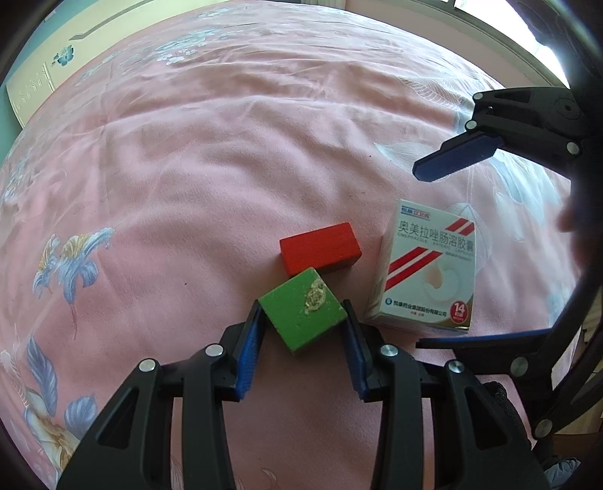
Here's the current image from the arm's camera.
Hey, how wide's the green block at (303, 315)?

2.9 centimeters.

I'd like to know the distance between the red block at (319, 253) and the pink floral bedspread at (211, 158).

10.8 centimeters.

